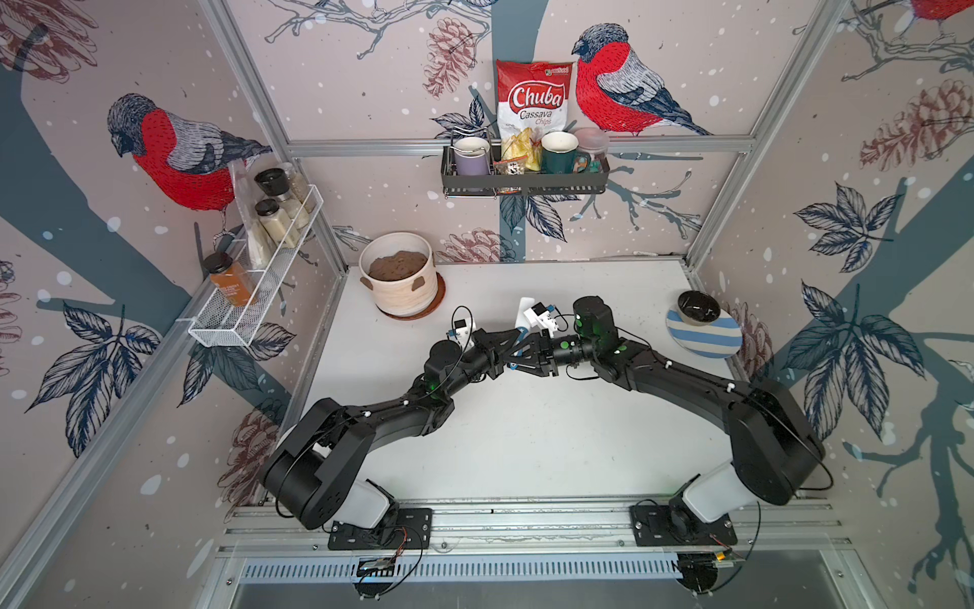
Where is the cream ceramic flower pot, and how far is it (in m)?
(398, 270), 1.068 m
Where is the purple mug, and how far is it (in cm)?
(472, 155), 81.8 cm
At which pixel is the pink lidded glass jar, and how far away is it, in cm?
(593, 141), 86.2 cm
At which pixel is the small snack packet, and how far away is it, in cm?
(510, 167), 86.0 cm
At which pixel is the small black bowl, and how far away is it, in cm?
(696, 307), 108.6 cm
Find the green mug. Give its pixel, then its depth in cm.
(559, 149), 81.0 cm
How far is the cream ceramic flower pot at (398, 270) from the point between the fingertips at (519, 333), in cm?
45.1
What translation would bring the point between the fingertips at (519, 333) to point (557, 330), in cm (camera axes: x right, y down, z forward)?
7.7, -1.0, -4.4
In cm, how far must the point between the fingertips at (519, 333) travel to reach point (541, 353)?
11.1
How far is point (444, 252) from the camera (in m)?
1.250
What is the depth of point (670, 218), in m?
1.201
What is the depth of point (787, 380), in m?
0.881
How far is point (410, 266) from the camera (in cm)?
107.9
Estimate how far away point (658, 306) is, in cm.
111.8
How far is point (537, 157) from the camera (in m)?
0.874
